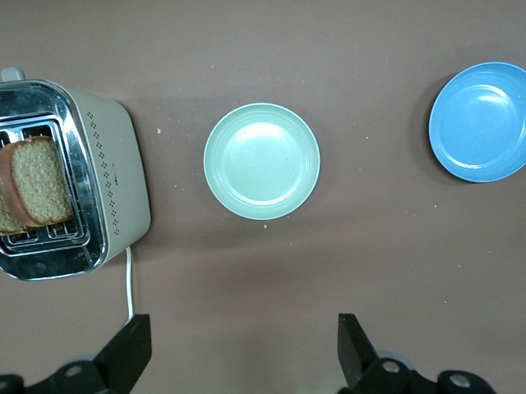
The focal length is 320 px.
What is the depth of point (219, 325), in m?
0.619
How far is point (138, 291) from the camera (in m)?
0.609
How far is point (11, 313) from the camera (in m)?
0.616
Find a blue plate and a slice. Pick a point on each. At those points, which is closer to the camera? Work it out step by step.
Blue plate: pixel (477, 121), depth ≈ 54.0 cm
Slice: pixel (31, 178), depth ≈ 36.6 cm
Compare the depths: 36.6 < 54.0
Closer: slice
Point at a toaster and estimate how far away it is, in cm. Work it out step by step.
Position in the image: (90, 127)
Opposite edges: (75, 89), (75, 274)
Span in the image = 274 - 89 = 185 px
Physical span ≈ 23.9 cm
Depth = focal length × physical span / span in the image = 320 × 23.9 / 185 = 41.3 cm
